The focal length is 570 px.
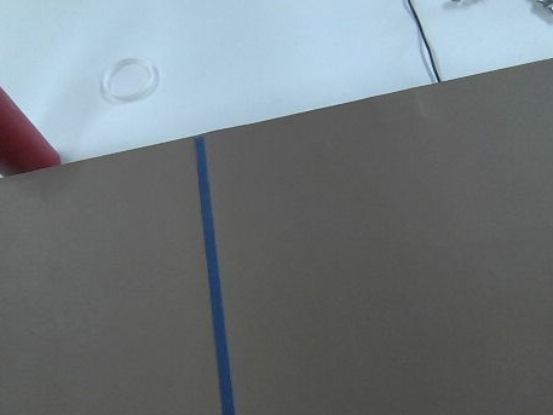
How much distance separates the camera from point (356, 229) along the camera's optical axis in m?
0.482

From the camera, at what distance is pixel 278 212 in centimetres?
50.0

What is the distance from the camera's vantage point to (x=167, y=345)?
463 mm

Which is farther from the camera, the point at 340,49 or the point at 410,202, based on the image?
the point at 340,49

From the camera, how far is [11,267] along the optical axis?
0.516m

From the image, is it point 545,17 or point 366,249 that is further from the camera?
point 545,17

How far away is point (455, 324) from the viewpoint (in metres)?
0.438

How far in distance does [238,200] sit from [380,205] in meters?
0.124

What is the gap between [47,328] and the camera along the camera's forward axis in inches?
19.05

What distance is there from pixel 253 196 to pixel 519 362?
0.254m

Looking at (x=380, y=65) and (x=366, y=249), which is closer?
(x=366, y=249)

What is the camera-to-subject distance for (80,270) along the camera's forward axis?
504mm

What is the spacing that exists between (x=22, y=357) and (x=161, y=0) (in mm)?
447

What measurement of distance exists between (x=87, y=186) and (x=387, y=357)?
1.037ft

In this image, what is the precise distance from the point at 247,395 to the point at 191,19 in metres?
0.447

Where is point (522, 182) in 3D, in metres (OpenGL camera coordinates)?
(0.205, 0.021, -0.478)

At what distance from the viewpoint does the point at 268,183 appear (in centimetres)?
51.4

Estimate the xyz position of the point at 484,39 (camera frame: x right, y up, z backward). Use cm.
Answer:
(21.7, 17.5, -60.7)

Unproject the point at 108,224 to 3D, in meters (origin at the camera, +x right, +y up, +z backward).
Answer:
(-0.154, -0.016, -0.521)

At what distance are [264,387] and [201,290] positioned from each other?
9.8 centimetres

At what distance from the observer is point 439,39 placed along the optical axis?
2.021ft
